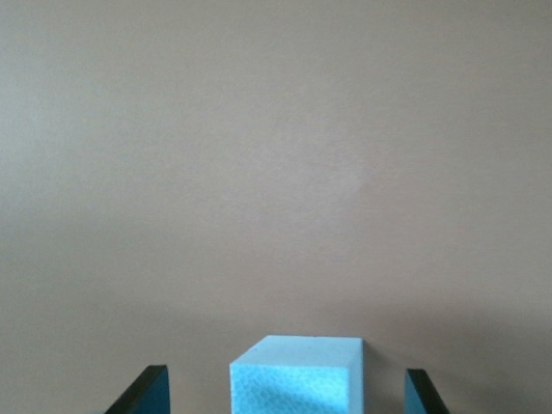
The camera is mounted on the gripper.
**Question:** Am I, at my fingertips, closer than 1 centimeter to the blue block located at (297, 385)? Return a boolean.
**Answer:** False

